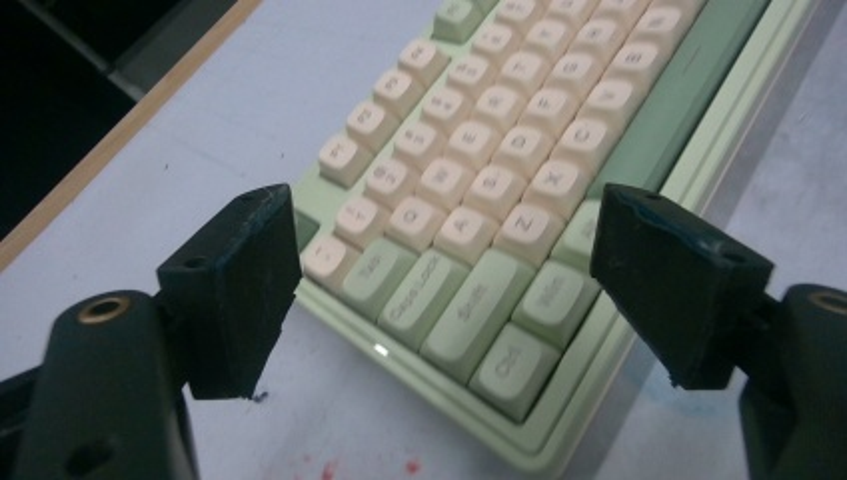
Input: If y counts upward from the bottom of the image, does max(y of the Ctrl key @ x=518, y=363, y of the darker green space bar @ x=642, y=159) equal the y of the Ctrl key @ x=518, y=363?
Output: no
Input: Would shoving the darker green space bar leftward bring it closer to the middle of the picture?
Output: yes
